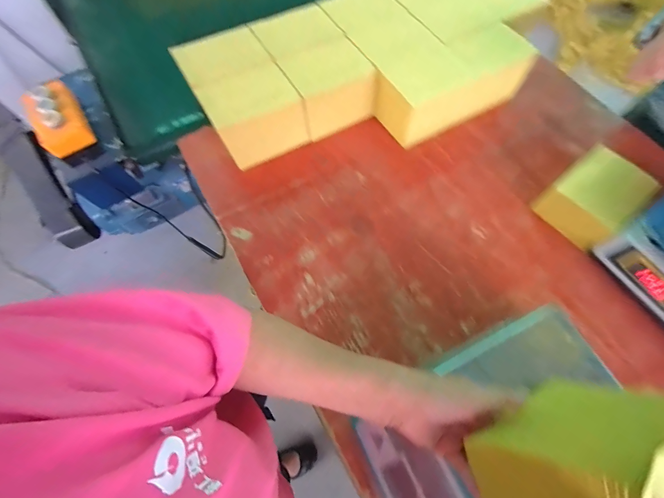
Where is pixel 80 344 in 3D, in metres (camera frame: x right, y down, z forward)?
(-0.144, 0.055, 0.176)

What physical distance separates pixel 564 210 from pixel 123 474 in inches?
26.95

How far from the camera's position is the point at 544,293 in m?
0.521

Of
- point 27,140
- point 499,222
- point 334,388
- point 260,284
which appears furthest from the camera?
point 27,140

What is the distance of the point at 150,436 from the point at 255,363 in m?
0.141

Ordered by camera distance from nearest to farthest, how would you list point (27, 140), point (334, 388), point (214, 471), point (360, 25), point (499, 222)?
point (214, 471) → point (334, 388) → point (499, 222) → point (360, 25) → point (27, 140)

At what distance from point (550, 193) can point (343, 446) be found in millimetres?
562

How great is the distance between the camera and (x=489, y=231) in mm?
567

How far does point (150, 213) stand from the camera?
1190mm

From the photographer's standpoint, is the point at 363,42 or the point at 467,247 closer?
the point at 467,247

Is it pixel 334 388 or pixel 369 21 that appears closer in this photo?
pixel 334 388

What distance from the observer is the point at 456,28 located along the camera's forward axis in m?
0.652

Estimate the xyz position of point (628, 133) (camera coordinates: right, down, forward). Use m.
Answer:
(0.658, -0.256, 0.681)

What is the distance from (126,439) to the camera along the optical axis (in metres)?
0.164

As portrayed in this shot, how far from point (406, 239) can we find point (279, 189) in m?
0.262

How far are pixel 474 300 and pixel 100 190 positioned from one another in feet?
2.494

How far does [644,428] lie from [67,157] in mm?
888

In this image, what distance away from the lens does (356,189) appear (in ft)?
1.949

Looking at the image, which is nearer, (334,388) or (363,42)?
(334,388)

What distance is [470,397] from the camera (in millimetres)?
291

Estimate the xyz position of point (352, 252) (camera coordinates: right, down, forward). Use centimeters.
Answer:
(3.7, 0.6, 55.2)

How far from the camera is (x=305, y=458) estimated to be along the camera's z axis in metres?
1.107

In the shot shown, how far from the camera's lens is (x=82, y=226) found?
1169 mm
